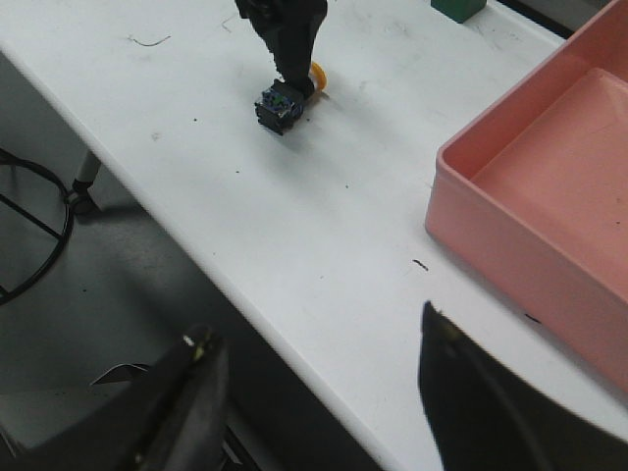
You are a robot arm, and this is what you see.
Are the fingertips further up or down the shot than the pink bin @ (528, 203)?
The fingertips are further down in the shot.
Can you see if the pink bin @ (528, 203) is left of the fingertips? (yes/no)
no
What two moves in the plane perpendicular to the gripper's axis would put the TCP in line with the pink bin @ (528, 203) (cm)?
Move the gripper 19.4 cm to the right and 6.8 cm down.
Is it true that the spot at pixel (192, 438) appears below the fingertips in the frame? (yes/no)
Yes.
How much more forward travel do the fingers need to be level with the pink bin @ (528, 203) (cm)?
About 32.9 cm, forward only.
